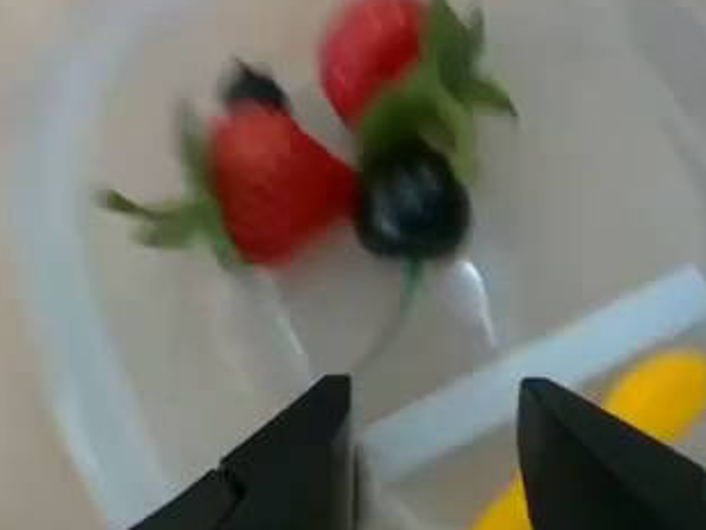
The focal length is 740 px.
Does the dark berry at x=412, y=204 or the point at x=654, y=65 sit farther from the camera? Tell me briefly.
The point at x=654, y=65 is deeper.
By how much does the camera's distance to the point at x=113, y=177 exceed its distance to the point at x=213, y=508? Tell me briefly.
The point at x=113, y=177 is farther by 11 centimeters.
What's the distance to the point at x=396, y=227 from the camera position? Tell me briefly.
It's 15 centimeters away.
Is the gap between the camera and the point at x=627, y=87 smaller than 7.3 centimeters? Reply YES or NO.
NO.
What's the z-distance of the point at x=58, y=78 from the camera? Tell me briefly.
The point at x=58, y=78 sits about 19 centimeters away.
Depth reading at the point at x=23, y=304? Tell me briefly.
The camera is 18 centimeters from the point at x=23, y=304.
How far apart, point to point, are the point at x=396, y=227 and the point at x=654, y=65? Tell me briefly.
Best guess: 8 centimeters.
